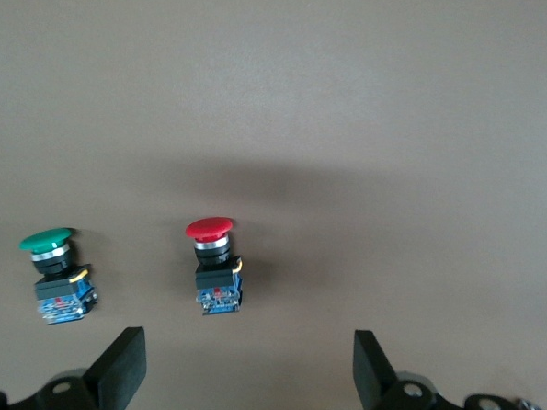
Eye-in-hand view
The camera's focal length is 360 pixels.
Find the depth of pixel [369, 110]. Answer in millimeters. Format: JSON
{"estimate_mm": 291}

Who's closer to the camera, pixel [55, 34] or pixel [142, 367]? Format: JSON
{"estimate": "pixel [142, 367]"}

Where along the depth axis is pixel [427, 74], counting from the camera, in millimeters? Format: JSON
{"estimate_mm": 284}

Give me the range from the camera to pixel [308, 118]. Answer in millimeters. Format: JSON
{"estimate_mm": 293}

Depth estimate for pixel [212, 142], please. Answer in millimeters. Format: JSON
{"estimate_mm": 299}

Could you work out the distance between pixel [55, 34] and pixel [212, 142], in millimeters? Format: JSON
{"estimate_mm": 149}

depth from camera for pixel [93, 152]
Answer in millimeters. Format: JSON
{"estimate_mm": 302}

